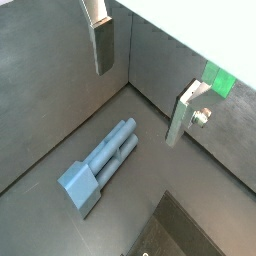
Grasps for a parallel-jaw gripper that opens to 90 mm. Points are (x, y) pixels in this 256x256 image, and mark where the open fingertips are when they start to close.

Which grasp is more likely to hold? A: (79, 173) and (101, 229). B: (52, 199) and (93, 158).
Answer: B

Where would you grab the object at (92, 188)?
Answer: [[61, 201], [92, 164]]

